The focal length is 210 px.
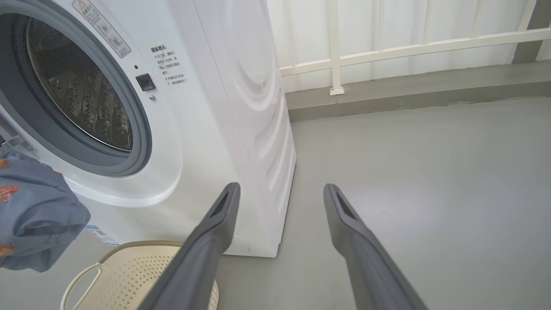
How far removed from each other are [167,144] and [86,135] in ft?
0.972

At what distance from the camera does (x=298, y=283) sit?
447 mm

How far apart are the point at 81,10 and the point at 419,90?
1053 mm

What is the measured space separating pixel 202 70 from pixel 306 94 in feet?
2.936

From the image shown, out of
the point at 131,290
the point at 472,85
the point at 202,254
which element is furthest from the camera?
the point at 472,85

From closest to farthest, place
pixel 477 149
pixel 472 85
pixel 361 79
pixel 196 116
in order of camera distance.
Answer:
pixel 196 116 < pixel 477 149 < pixel 472 85 < pixel 361 79

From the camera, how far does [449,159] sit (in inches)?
24.06

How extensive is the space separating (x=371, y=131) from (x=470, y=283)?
0.560m

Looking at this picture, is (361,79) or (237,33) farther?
(361,79)

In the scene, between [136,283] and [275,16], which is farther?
[275,16]

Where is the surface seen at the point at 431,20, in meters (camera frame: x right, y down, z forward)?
(0.639, -0.542, 0.817)

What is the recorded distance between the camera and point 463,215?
1.527 ft

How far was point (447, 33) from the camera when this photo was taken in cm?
83.2

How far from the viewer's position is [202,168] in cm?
34.3

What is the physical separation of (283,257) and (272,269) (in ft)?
0.124

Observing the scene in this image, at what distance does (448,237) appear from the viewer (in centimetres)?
43.8

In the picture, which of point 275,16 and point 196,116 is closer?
point 196,116

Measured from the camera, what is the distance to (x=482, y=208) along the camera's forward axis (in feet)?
1.530

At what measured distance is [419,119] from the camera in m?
0.800

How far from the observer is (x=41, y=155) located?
43.9 centimetres

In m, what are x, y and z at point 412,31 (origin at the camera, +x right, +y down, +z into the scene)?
(0.578, -0.514, 0.854)

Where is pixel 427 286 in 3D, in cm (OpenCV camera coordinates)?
(28.7, 24.6, 38.0)

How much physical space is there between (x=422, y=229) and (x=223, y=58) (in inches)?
21.13
